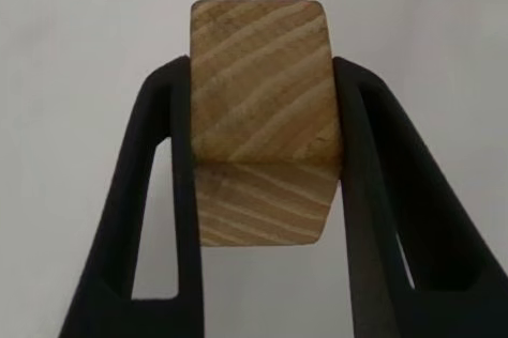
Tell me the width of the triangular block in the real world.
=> Roughly 25 mm.
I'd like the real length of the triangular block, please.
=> Roughly 47 mm.
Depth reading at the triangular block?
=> Roughly 119 mm.
